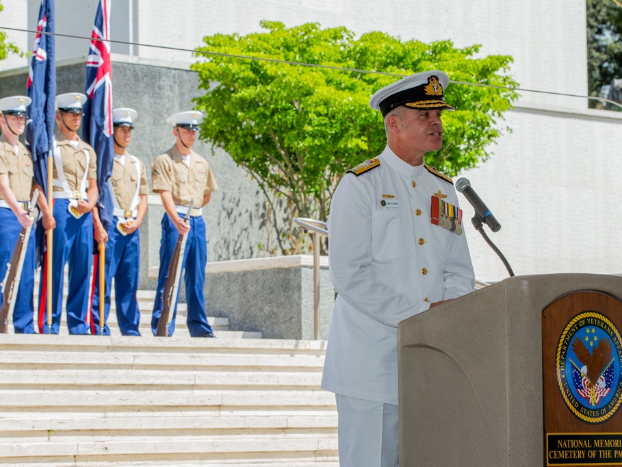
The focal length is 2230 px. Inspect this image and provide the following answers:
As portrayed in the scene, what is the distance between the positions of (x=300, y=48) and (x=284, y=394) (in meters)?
13.5

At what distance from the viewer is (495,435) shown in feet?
16.8

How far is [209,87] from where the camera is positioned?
27030 millimetres

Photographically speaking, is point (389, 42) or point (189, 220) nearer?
point (189, 220)

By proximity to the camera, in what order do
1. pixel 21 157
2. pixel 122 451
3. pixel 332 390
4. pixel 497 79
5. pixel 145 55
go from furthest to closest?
pixel 145 55 → pixel 497 79 → pixel 21 157 → pixel 122 451 → pixel 332 390

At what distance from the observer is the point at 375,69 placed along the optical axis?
27954 millimetres

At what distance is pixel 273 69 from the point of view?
26.2 meters

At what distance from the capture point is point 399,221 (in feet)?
22.5

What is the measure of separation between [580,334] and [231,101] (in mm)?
21765

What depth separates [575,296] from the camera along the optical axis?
17.0 feet

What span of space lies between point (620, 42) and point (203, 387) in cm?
4899

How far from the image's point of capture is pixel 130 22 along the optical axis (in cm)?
3522

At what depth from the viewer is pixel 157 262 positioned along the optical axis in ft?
80.8

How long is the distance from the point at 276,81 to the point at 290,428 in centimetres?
1254

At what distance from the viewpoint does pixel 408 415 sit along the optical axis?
5969mm

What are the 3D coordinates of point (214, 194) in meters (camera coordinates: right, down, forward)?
(-1.28, -0.52, 29.67)

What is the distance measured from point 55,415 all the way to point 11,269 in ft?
12.1

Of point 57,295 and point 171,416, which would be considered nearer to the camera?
point 171,416

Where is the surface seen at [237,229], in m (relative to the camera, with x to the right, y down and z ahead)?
(-0.99, -0.06, 30.01)

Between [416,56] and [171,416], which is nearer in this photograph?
[171,416]

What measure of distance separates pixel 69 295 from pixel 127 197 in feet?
7.51

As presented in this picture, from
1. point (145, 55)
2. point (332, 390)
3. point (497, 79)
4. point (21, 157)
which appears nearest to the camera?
point (332, 390)

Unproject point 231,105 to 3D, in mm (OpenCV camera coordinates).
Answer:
(-951, -1529, 26765)
